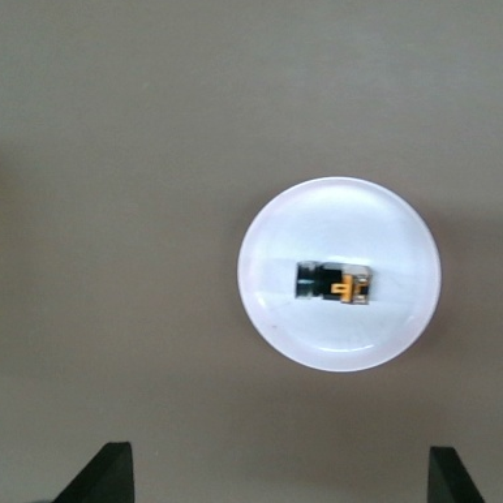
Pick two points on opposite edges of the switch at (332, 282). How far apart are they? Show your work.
True size: about 6.6 cm
Endpoints: (295, 278), (369, 286)
Size in the image = sqrt((369 - 295)^2 + (286 - 278)^2) = 74 px
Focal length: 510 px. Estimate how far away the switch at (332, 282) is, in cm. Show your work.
Depth = focal length * true size / size in the image = 510 * 6.6 / 74 = 45.5 cm
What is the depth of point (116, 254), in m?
0.51
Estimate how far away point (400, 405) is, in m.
0.51
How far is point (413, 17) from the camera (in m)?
0.41
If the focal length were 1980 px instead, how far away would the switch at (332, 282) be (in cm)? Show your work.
Depth = focal length * true size / size in the image = 1980 * 6.6 / 74 = 176.6 cm
